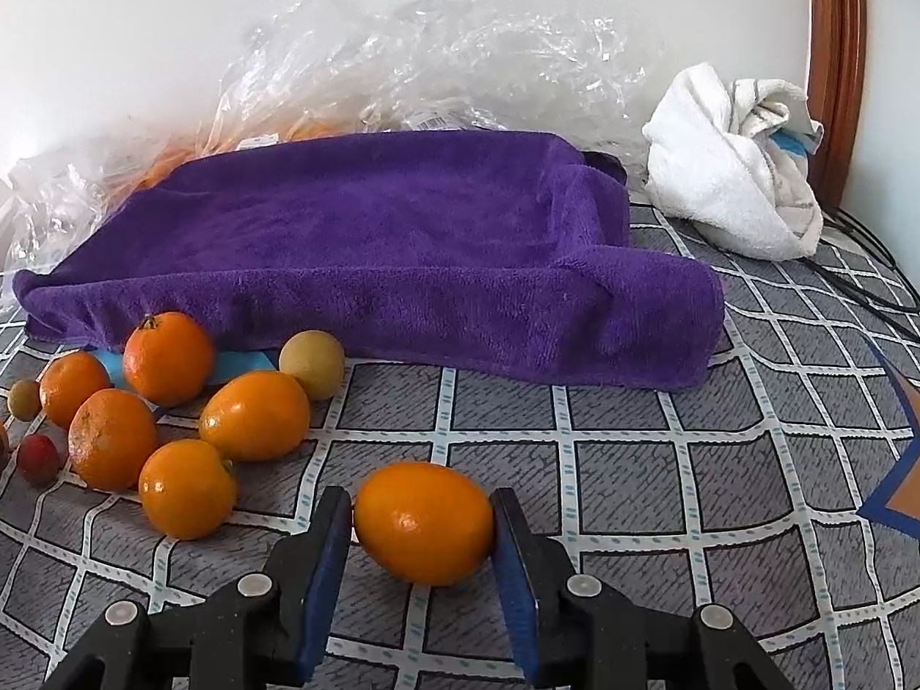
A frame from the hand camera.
[request] How wide is the oval orange at [423, 521] from the gripper's point of view (inches)? Number only.
[reply] 1.3
